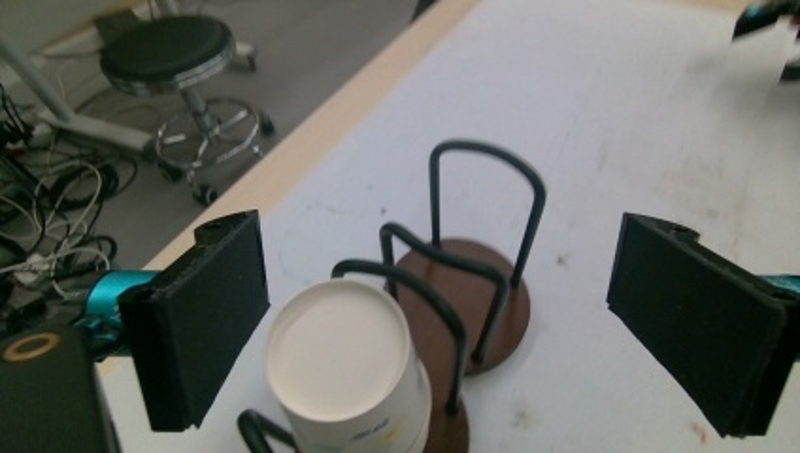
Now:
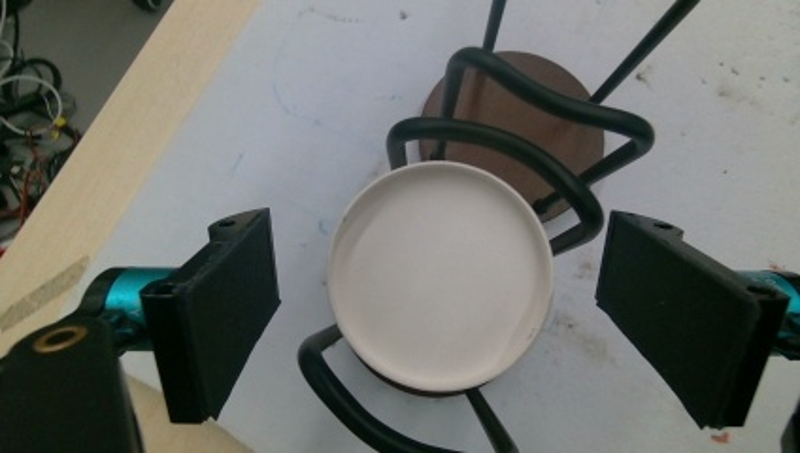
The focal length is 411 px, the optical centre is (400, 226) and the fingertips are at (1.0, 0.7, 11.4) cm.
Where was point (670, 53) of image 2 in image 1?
[585, 244]
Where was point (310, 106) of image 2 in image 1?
[303, 270]
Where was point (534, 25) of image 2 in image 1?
[479, 222]
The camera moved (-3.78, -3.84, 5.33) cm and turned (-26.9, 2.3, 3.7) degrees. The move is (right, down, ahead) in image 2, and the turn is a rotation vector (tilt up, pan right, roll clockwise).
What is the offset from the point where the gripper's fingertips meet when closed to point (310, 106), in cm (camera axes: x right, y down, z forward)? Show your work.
In image 1: (303, 270)
Lens distortion: small
Without the rotation = (303, 270) rotated by (26.9, -2.3, -3.7) degrees = (275, 77)
Parallax in x = 275 - 310 = -35 px
Pixels from centre = 275 - 400 = -125 px
Depth = (focal length * move right - pixels from centre * move ahead) / parallax = (411 * (-3.78) - (-125) * 5.33) / (-35) = (-1553.58 - (-666.25)) / (-35) = -887.33 / (-35) = 25.4 cm
Right of the camera = (x - centre x) * depth / focal length = (310 - 400) * 25.4 / 411 = -5.6 cm
Down from the camera = (y - centre y) * depth / focal length = (106 - 226) * 25.4 / 411 = -7.4 cm
Offset = (right, down, depth) - fingertips = (-5.6, -7.4, 25.4) - (1.0, 0.7, 11.4) = (-6.6, -8.1, 14.0) cm
Between the fingers? no
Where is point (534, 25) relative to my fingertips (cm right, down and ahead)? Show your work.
In image 1: (479, 222)
Lens distortion: small
Without the rotation = (479, 222) rotated by (26.9, -2.3, -3.7) degrees = (463, 8)
Parallax in x = 463 - 534 = -71 px
Pixels from centre = 463 - 400 = 63 px
Depth = (focal length * move right - pixels from centre * move ahead) / parallax = (411 * (-3.78) - 63 * 5.33) / (-71) = (-1553.58 - 335.79) / (-71) = -1889.37 / (-71) = 26.6 cm
Right of the camera: about 8.8 cm
Down from the camera: about -13.1 cm
Offset = (right, down, depth) - fingertips = (8.8, -13.1, 26.6) - (1.0, 0.7, 11.4) = (7.8, -13.8, 15.2) cm
Between the fingers? no
